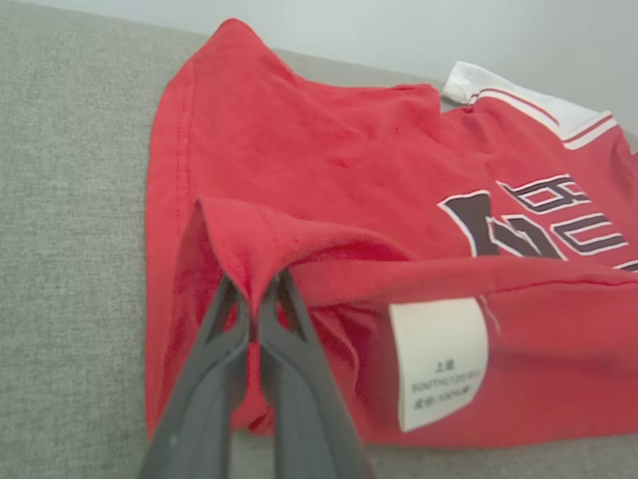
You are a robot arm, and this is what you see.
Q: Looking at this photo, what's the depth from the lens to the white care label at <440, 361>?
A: Its depth is about 12.4 centimetres.
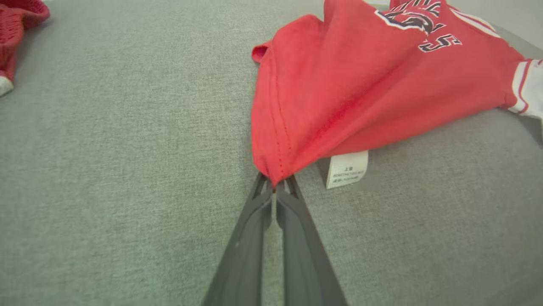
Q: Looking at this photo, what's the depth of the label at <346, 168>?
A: Its depth is about 13.5 centimetres.
